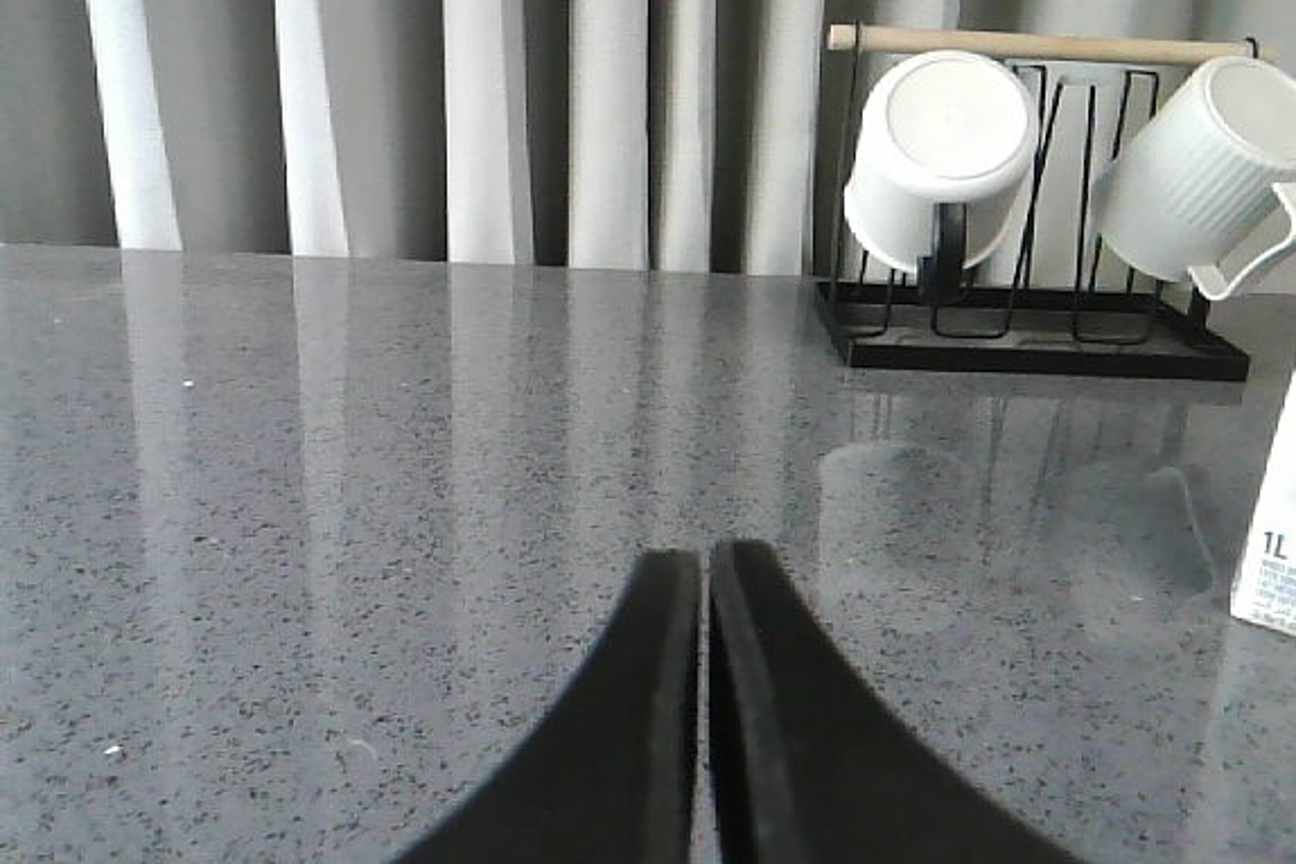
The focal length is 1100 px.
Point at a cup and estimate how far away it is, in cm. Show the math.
Location: (1231, 145)
Endpoints: (1153, 119), (1295, 249)
Span in pixels = sqrt((1295 - 1153)^2 + (249 - 119)^2) = 193 px
Actual span ≈ 9.7 cm
Distance = focal length * actual span / span in pixels = 1100 * 9.7 / 193 = 55.3 cm
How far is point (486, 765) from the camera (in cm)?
29.3
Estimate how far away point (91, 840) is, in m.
0.263
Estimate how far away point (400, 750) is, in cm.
29.7
